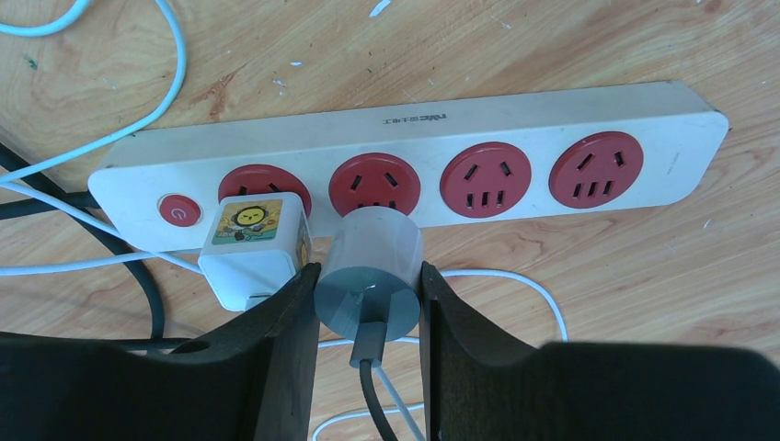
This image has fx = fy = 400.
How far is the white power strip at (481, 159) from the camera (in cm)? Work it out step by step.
Real span: about 24.7 cm
Opposite edges: (94, 196), (725, 137)
Span in the image = sqrt((725 - 94)^2 + (196 - 137)^2) = 634 px
Distance from the camera = focal length * real span / span in the image = 400 * 24.7 / 634 = 15.6 cm
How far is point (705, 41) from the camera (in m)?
0.156
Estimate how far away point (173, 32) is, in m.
0.141
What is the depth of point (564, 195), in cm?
16.4
